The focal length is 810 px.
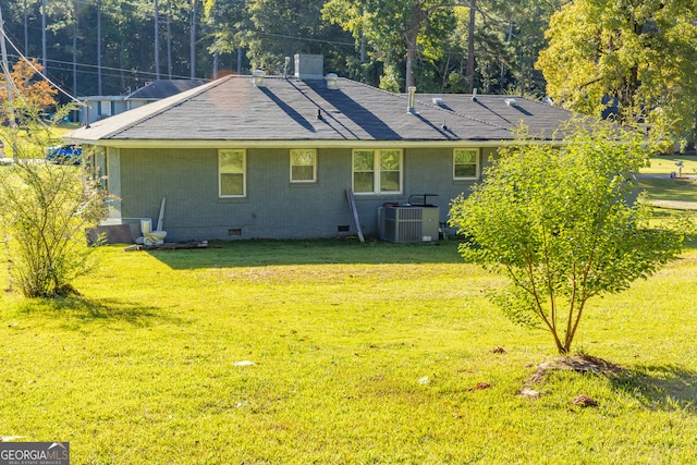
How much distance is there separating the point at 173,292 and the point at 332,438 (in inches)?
311

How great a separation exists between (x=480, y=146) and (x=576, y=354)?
15.1 metres

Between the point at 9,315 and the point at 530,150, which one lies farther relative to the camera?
the point at 9,315

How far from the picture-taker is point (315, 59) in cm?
2586

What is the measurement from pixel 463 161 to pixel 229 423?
17.5 meters

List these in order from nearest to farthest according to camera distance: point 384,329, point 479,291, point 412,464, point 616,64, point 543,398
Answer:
point 412,464, point 543,398, point 384,329, point 479,291, point 616,64

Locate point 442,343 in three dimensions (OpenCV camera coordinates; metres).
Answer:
(1.15, 1.36, 9.87)

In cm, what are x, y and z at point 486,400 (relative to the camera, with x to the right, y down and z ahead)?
(125, 152, 730)

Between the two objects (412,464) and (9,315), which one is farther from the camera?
(9,315)

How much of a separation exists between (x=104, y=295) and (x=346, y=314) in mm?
4150

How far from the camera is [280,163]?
2125 centimetres

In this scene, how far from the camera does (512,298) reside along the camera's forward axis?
8.71 m

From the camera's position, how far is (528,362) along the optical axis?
8492 mm

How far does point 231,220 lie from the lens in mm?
20906

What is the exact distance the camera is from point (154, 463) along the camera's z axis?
5.84 metres

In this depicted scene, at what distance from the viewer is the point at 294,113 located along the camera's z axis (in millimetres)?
22234

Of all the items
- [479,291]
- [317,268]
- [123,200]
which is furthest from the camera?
[123,200]

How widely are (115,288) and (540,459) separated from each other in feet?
32.3

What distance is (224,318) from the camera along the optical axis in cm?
1133

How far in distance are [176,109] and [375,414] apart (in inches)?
627

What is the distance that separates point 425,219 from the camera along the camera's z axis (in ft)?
70.0

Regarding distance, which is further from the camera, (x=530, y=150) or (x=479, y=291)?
(x=479, y=291)

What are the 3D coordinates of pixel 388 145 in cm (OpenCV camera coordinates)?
(106, -233, 2158)
